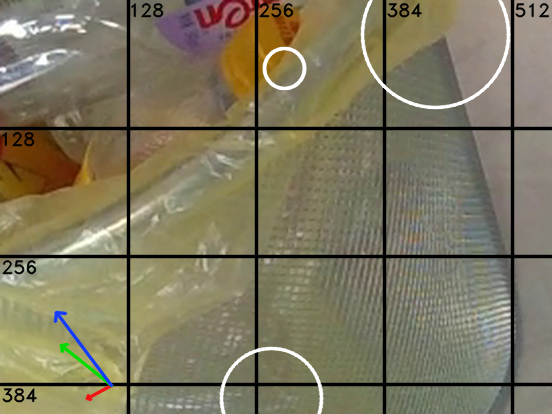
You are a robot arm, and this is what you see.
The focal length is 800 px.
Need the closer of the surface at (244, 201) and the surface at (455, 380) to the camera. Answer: the surface at (244, 201)
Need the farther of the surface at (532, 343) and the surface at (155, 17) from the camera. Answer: the surface at (532, 343)
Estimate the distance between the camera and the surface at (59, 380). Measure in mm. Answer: approx. 252 mm
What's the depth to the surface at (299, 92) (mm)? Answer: approx. 206 mm
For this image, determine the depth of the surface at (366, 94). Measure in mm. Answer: approx. 243 mm
